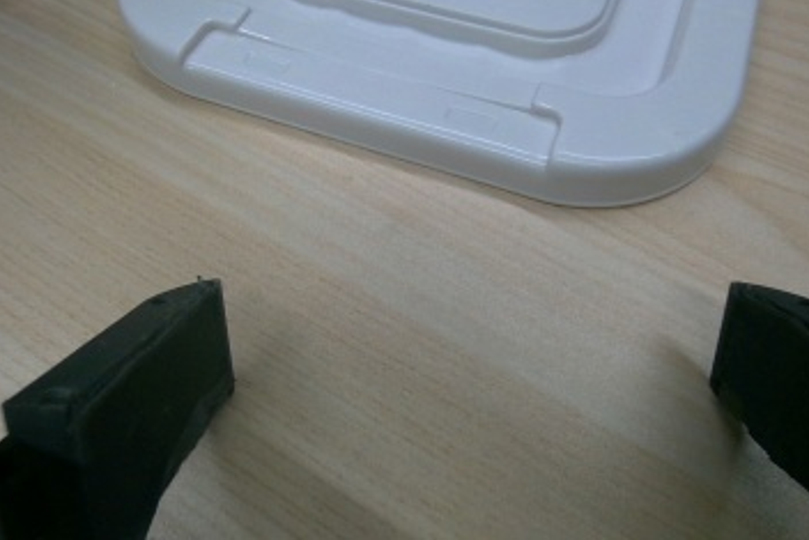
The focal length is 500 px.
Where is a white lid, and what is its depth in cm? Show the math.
Location: (447, 67)
Opposite edges: (198, 97), (738, 97)
Apparent size = 738 - 198 = 540 px
True size ≈ 13.2 cm
Depth = focal length · true size / apparent size = 500 · 13.2 / 540 = 12.2 cm
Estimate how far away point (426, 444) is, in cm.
9.1
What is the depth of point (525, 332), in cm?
10.1
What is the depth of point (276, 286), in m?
0.106
